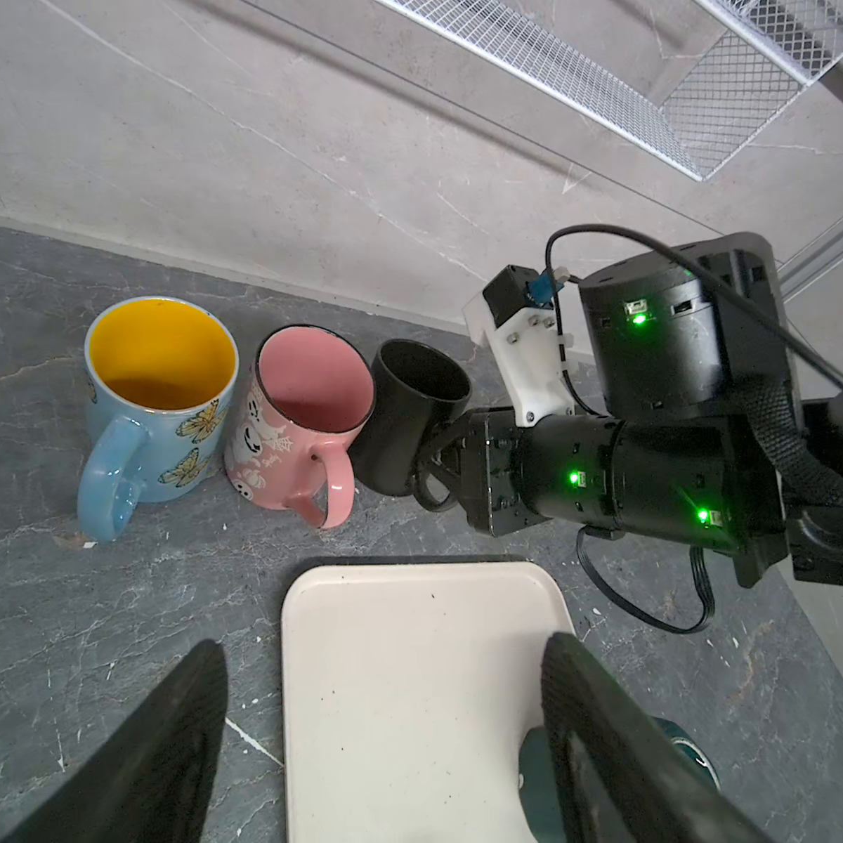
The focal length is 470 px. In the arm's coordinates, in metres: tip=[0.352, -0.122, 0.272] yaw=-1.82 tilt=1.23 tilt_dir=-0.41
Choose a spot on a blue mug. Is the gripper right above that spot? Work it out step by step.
Blue mug: pixel (159, 353)
Where the gripper would land: (192, 794)
Gap right in the image ≈ -0.088 m
Gap up in the image ≈ 0.217 m
Image right, in the arm's axes = (cos(yaw), sin(yaw)) = (cos(-1.82), sin(-1.82)) = (-0.247, -0.969)
Image up, in the arm's axes = (-sin(yaw), cos(yaw)) = (0.969, -0.247)
Move = gap right * image right + gap up * image up = -0.088 * (-0.247, -0.969) + 0.217 * (0.969, -0.247) = (0.232, 0.032) m
New position = tip + move = (0.352, -0.122) + (0.232, 0.032) = (0.584, -0.090) m
Length of the move = sqrt(0.232^2 + 0.032^2) = 0.234 m
Lined up (within 0.02 m)? 0.234 >= 0.02, so no
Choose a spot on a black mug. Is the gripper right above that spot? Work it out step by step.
Black mug: pixel (408, 405)
Where the gripper would land: (192, 794)
Gap right in the image ≈ 0.083 m
Gap up in the image ≈ 0.203 m
Image right, in the arm's axes = (cos(yaw), sin(yaw)) = (cos(-1.82), sin(-1.82)) = (-0.247, -0.969)
Image up, in the arm's axes = (-sin(yaw), cos(yaw)) = (0.969, -0.247)
Move = gap right * image right + gap up * image up = 0.083 * (-0.247, -0.969) + 0.203 * (0.969, -0.247) = (0.176, -0.131) m
New position = tip + move = (0.352, -0.122) + (0.176, -0.131) = (0.528, -0.253) m
Length of the move = sqrt(0.176^2 + (-0.131)^2) = 0.219 m
Lined up (within 0.02 m)? 0.219 >= 0.02, so no
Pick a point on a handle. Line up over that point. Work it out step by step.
Handle: pixel (108, 493)
Where the gripper would land: (192, 794)
Gap right in the image ≈ -0.084 m
Gap up in the image ≈ 0.110 m
Image right, in the arm's axes = (cos(yaw), sin(yaw)) = (cos(-1.82), sin(-1.82)) = (-0.247, -0.969)
Image up, in the arm's axes = (-sin(yaw), cos(yaw)) = (0.969, -0.247)
Move = gap right * image right + gap up * image up = -0.084 * (-0.247, -0.969) + 0.110 * (0.969, -0.247) = (0.127, 0.054) m
New position = tip + move = (0.352, -0.122) + (0.127, 0.054) = (0.479, -0.068) m
Length of the move = sqrt(0.127^2 + 0.054^2) = 0.138 m
Lined up before the move (within 0.02 m)? 0.138 >= 0.02, so no
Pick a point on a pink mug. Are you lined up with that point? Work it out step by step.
Pink mug: pixel (296, 373)
Where the gripper would land: (192, 794)
Gap right in the image ≈ 0.004 m
Gap up in the image ≈ 0.230 m
Image right, in the arm's axes = (cos(yaw), sin(yaw)) = (cos(-1.82), sin(-1.82)) = (-0.247, -0.969)
Image up, in the arm's axes = (-sin(yaw), cos(yaw)) = (0.969, -0.247)
Move = gap right * image right + gap up * image up = 0.004 * (-0.247, -0.969) + 0.230 * (0.969, -0.247) = (0.222, -0.061) m
New position = tip + move = (0.352, -0.122) + (0.222, -0.061) = (0.574, -0.183) m
Length of the move = sqrt(0.222^2 + (-0.061)^2) = 0.230 m
Lined up (within 0.02 m)? 0.230 >= 0.02, so no
